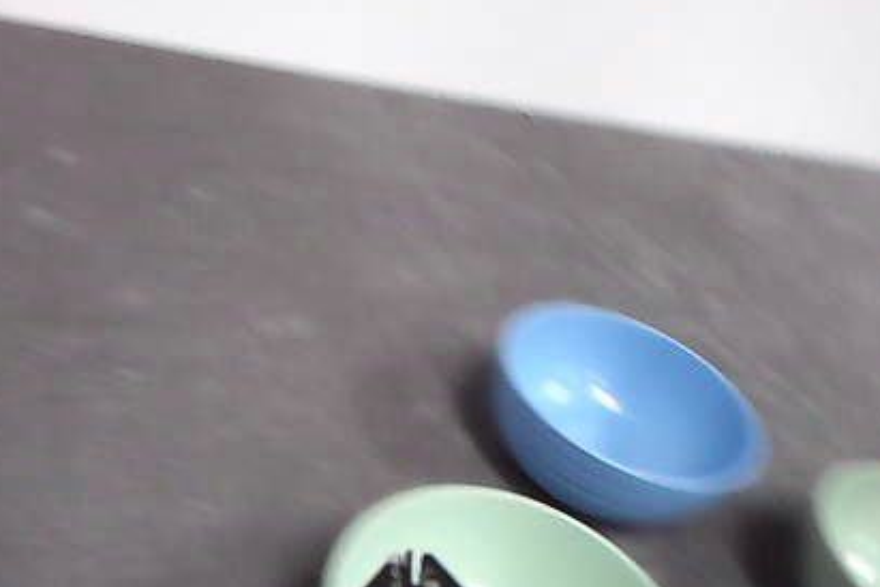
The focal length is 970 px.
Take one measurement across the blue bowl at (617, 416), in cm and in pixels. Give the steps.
Real span: about 12.6 cm
Edge pixels: (498, 354), (738, 487)
Apparent span = sqrt((738 - 498)^2 + (487 - 354)^2) = 274 px
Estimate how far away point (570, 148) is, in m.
0.864
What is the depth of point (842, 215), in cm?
95.7
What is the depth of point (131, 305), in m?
0.490
